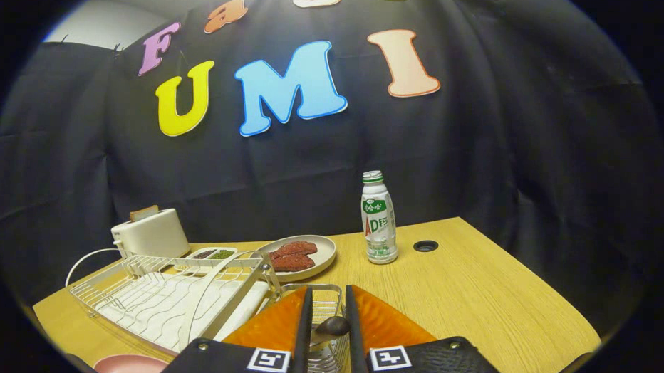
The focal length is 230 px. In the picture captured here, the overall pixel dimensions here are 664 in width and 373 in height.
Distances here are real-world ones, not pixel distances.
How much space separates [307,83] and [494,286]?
716 mm

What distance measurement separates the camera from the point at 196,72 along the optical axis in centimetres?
67.7

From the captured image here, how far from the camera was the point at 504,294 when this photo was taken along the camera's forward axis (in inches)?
8.96

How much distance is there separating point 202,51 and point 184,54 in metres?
0.11

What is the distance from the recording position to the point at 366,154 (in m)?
0.63

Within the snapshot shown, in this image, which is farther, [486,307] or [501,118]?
[501,118]

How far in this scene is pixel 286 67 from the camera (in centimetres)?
63.8

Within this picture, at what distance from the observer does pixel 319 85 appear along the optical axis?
0.63 meters

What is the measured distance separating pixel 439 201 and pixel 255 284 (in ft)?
1.76

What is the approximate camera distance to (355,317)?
9.9 centimetres

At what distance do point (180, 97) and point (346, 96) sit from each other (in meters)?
0.63

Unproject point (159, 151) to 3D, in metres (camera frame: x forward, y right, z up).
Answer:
(0.721, -0.667, 0.165)

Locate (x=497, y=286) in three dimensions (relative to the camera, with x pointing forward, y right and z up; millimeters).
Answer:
(252, 250, -167)

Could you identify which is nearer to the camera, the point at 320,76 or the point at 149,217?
the point at 149,217

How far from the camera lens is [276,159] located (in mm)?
671

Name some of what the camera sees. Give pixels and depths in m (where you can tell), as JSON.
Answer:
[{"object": "white wire dish rack", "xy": [167, 295]}, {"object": "tabletop", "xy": [473, 302], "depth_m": 0.237}, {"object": "grey plate", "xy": [323, 253]}, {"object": "spoon", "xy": [332, 325], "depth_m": 0.099}, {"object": "white toaster", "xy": [150, 233], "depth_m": 0.470}, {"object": "pink plate", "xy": [127, 370]}]

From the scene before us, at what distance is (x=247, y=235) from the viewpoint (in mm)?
708

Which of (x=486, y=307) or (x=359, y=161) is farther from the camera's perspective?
(x=359, y=161)
